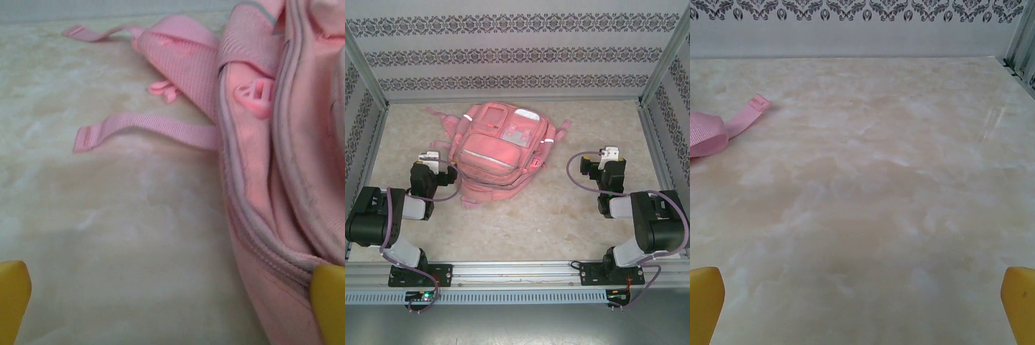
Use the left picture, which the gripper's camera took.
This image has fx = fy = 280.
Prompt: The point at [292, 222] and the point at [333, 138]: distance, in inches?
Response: Approximately 1.8 in.

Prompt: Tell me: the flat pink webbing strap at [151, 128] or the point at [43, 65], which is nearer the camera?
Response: The flat pink webbing strap at [151, 128], by the look of it.

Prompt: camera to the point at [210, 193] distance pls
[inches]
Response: The depth is 7.1 in.

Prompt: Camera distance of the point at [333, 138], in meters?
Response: Looks like 0.134 m.

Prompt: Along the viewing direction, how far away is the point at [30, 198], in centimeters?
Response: I'd estimate 18.3 cm.

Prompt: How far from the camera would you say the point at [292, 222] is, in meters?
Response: Close to 0.122 m.

